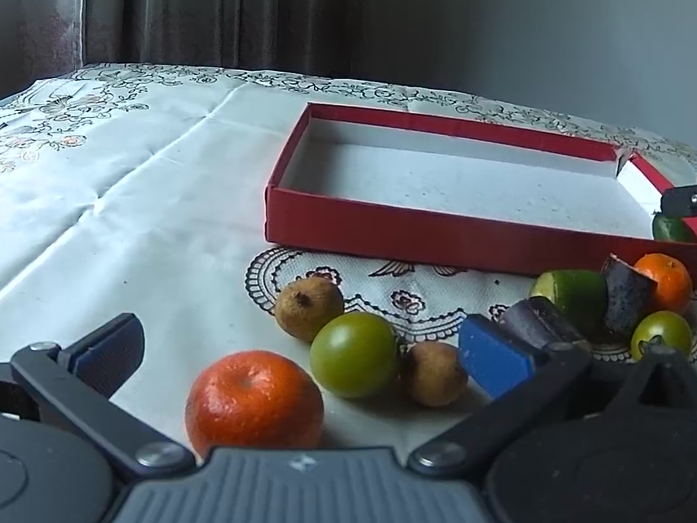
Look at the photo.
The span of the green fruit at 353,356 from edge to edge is 3.2 centimetres.
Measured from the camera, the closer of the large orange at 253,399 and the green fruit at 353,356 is the large orange.
